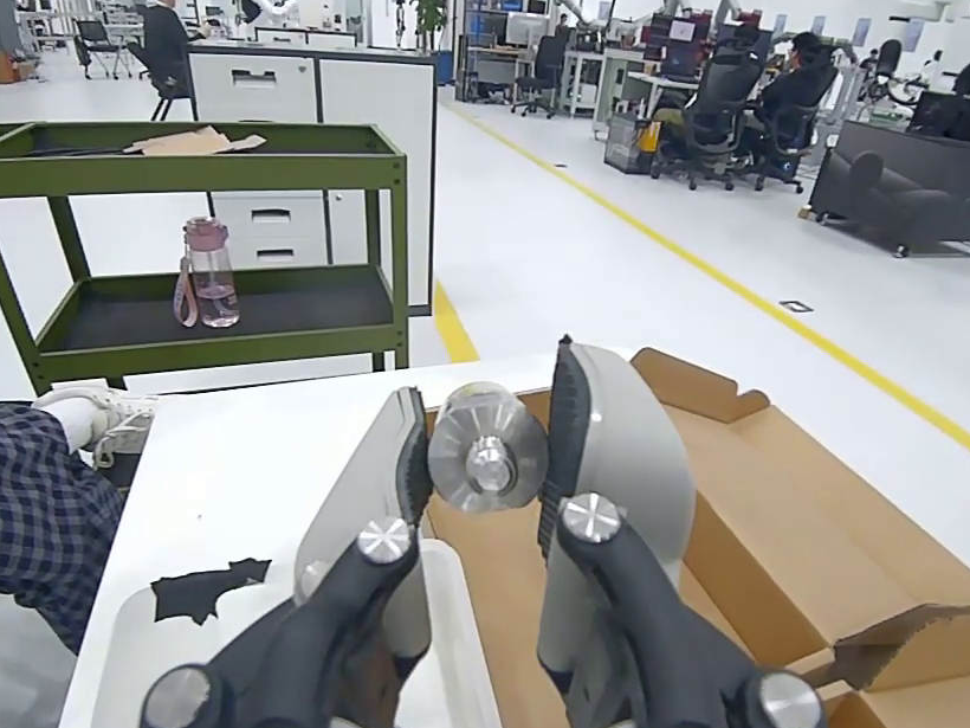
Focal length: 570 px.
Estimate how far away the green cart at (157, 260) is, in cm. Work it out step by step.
Actual size: about 46.1 cm
Endpoints: (149, 123), (165, 370)
Size in the image = sqrt((165 - 149)^2 + (370 - 123)^2) = 248 px
Distance from the camera = focal length * actual size / size in the image = 570 * 46.1 / 248 = 106.0 cm
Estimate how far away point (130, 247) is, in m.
2.46
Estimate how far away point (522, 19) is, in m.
5.72
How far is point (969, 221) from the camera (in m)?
3.31
